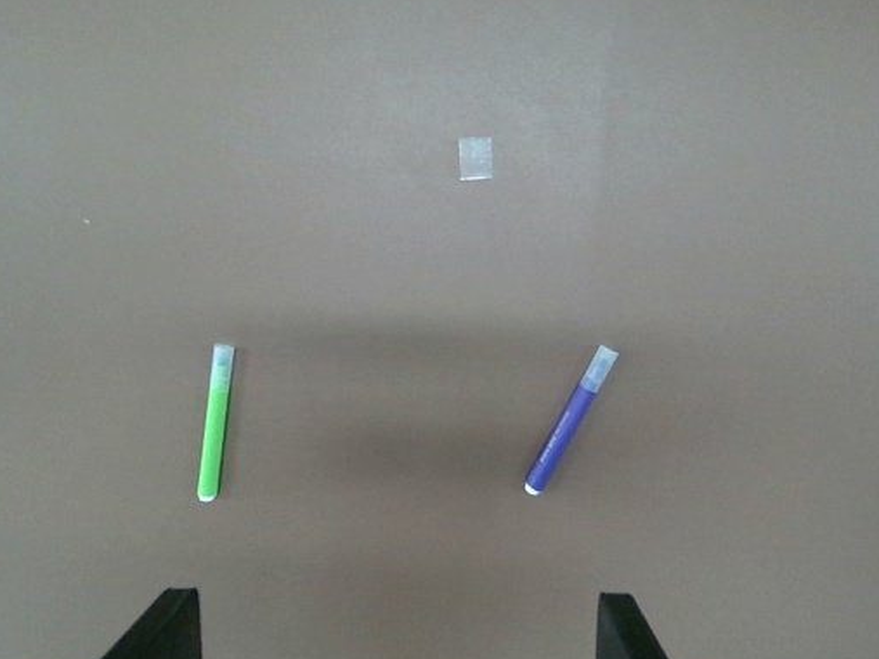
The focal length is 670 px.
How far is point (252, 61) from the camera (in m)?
0.50
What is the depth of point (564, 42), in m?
0.48
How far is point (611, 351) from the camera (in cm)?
53.3
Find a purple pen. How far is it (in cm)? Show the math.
Location: (599, 370)
Opposite edges: (529, 493), (608, 349)
Size in the image = √((608 - 529)² + (493 - 349)²) = 164 px
True size ≈ 13.7 cm
Distance = focal length · true size / size in the image = 670 · 13.7 / 164 = 56.0 cm
